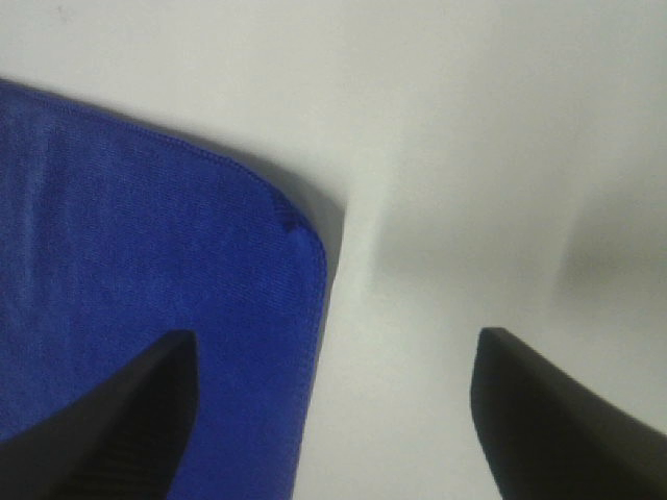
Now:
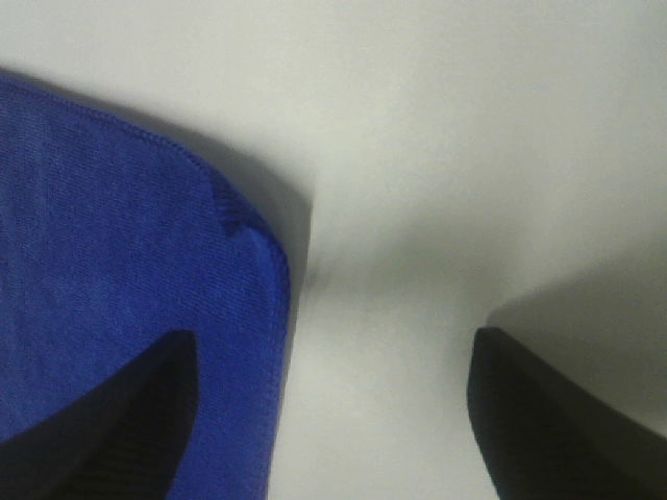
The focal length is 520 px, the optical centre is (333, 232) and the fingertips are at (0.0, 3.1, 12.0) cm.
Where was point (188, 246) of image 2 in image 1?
[238, 246]
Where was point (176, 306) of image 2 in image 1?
[226, 297]
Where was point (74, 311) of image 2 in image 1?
[130, 306]
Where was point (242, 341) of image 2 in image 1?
[283, 324]
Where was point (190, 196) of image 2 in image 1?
[243, 205]
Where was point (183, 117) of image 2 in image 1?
[240, 142]
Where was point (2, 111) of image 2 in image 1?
[76, 136]
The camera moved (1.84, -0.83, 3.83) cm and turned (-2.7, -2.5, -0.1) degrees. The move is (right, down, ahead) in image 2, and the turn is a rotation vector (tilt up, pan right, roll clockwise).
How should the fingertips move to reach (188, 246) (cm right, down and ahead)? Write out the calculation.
Match in image 1: (238, 246)
Lens distortion: small
Without the rotation = (238, 246) rotated by (2.7, 2.5, 0.1) degrees = (261, 221)
Parallax in x = 261 - 188 = 73 px
Pixels from centre = 261 - 333 = -72 px
Depth = (focal length × move right - pixels from centre × move ahead) / parallax = (520 × 1.84 - (-72) × 3.83) / 73 = (956.8 - (-275.76)) / 73 = 1232.56 / 73 = 16.9 cm
Right of the camera = (x - centre x) × depth / focal length = (188 - 333) × 16.9 / 520 = -4.7 cm
Down from the camera = (y - centre y) × depth / focal length = (246 - 232) × 16.9 / 520 = 0.5 cm
Offset = (right, down, depth) - fingertips = (-4.7, 0.5, 16.9) - (0.0, 3.1, 12.0) = (-4.7, -2.6, 4.9) cm
Would closing now pinch that exact spot? no
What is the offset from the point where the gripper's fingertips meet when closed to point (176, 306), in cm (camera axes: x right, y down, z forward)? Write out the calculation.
Match in image 1: (226, 297)
Lens distortion: small
Without the rotation = (226, 297) rotated by (2.7, 2.5, 0.1) degrees = (250, 272)
Parallax in x = 250 - 176 = 74 px
Pixels from centre = 250 - 333 = -83 px
Depth = (focal length × move right - pixels from centre × move ahead) / parallax = (520 × 1.84 - (-83) × 3.83) / 74 = (956.8 - (-317.89)) / 74 = 1274.69 / 74 = 17.2 cm
Right of the camera = (x - centre x) × depth / focal length = (176 - 333) × 17.2 / 520 = -5.2 cm
Down from the camera = (y - centre y) × depth / focal length = (306 - 232) × 17.2 / 520 = 2.4 cm
Offset = (right, down, depth) - fingertips = (-5.2, 2.4, 17.2) - (0.0, 3.1, 12.0) = (-5.2, -0.7, 5.2) cm
Would closing now pinch that exact spot? no
